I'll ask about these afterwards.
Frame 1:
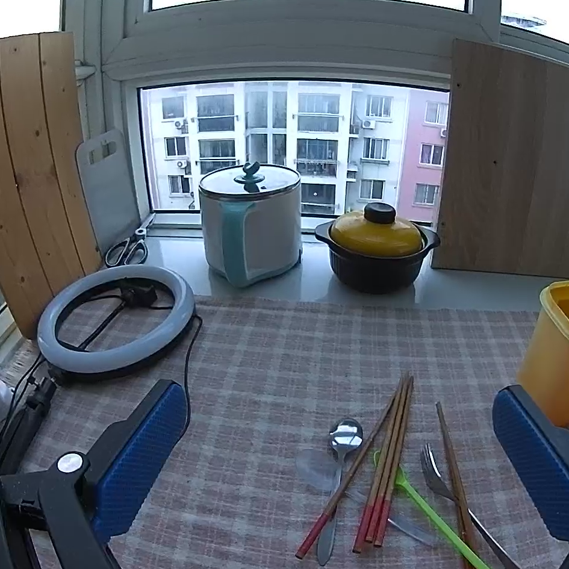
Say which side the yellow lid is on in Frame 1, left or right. Right
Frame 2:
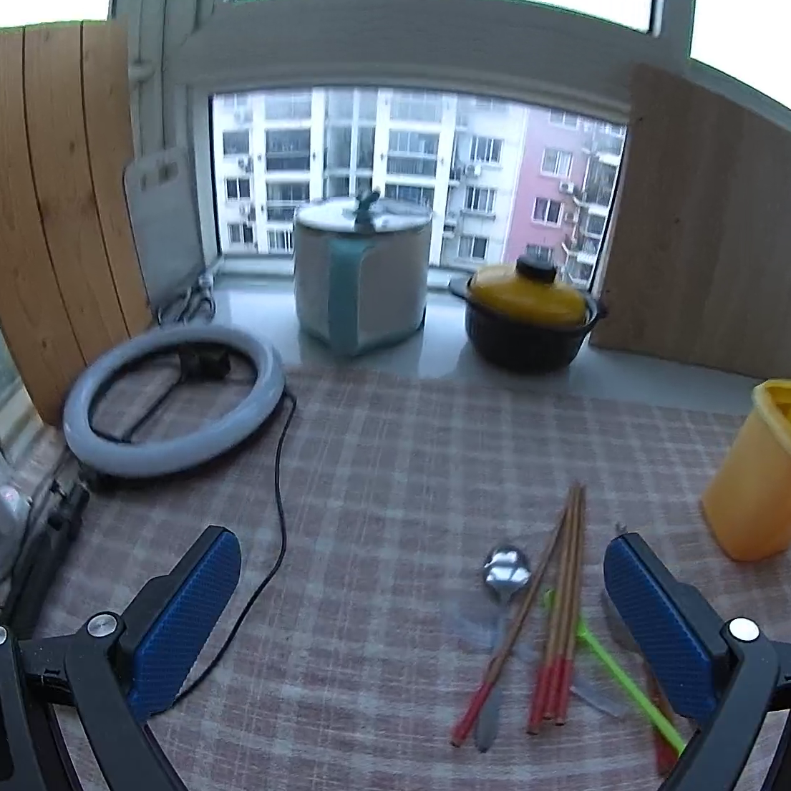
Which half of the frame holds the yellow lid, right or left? Right
